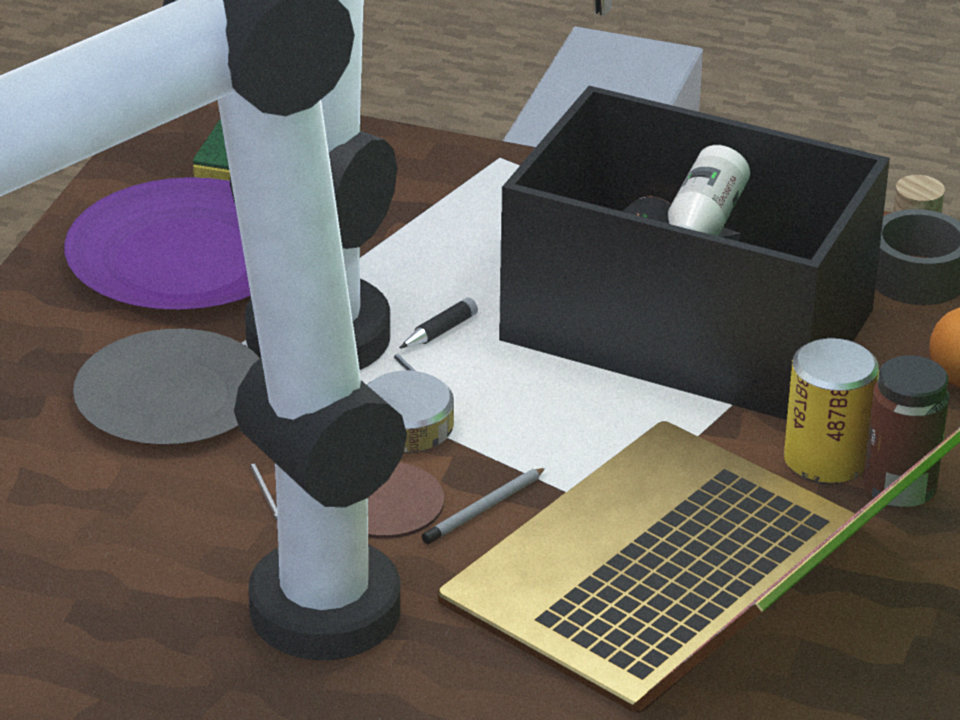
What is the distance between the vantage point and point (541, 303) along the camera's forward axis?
102.59 inches

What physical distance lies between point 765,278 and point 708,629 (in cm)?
34.5

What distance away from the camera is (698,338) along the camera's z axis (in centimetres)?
255.0

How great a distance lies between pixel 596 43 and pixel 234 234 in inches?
65.03

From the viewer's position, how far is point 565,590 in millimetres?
2344

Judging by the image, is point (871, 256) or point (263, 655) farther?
point (871, 256)

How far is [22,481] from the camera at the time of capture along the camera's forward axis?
2.474 meters

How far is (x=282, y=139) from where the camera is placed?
200.7cm

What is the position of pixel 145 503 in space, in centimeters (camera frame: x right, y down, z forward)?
(-28.9, 12.4, 245.1)

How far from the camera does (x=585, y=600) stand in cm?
233.4

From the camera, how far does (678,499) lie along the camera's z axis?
2443 mm

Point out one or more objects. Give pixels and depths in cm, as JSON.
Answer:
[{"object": "jar", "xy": [906, 427], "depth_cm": 239.9}]

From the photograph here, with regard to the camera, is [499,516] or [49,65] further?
[499,516]

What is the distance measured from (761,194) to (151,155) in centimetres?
65.1

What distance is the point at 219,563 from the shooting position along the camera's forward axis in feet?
7.830

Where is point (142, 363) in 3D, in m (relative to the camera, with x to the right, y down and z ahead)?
(-0.310, 0.003, 2.607)

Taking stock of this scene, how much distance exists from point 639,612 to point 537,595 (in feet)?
0.282

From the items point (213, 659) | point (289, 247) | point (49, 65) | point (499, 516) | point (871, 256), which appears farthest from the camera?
point (871, 256)
